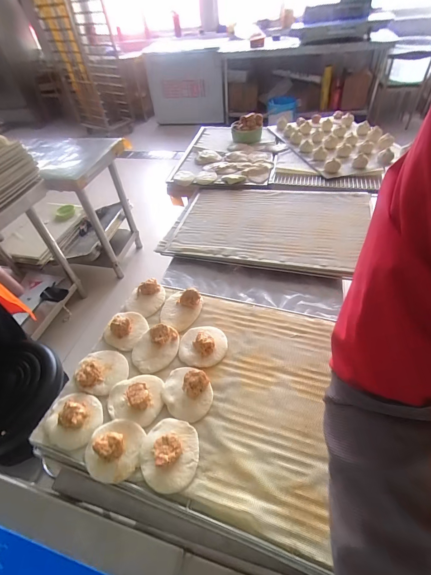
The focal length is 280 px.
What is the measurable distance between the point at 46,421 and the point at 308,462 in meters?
0.446

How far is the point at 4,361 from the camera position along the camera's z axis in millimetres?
797

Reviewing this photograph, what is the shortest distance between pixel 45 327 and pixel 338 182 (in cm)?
165.6

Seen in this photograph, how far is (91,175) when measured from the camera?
1534mm

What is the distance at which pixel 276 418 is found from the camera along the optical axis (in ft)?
1.572

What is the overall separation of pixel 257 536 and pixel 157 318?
417mm

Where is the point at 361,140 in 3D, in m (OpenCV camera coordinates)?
(0.634, -0.642, 1.225)

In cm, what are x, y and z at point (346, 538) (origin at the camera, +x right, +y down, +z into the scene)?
(11.9, 22.7, 25.4)

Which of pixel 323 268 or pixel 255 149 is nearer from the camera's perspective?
pixel 323 268

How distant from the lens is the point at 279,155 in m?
1.197

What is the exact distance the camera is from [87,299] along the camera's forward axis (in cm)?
188.2

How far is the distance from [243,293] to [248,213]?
1.122 ft

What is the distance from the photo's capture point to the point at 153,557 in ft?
1.263

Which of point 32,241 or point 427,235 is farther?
point 32,241

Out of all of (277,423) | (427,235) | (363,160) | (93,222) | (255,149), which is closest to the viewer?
(427,235)

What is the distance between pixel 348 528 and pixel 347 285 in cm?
56.5

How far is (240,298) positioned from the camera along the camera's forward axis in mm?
752

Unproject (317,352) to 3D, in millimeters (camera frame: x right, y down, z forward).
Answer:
(200, 126, 551)

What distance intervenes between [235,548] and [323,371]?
1.003ft

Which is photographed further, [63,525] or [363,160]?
[363,160]

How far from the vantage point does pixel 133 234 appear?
2047 millimetres

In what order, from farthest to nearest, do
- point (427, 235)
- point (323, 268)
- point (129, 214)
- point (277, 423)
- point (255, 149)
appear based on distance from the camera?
point (129, 214), point (255, 149), point (323, 268), point (277, 423), point (427, 235)

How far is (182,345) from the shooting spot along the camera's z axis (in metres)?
0.584
